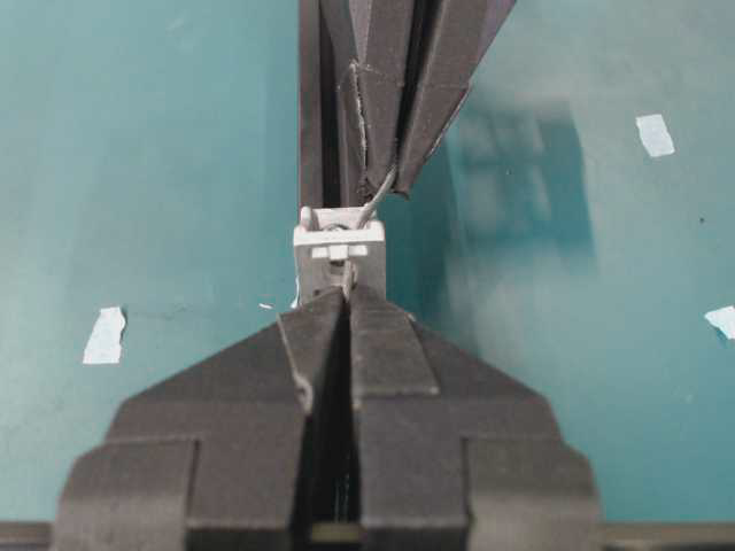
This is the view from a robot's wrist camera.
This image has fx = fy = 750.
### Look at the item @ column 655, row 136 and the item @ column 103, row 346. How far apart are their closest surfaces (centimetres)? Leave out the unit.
17.6

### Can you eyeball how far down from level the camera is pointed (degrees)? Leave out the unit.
58

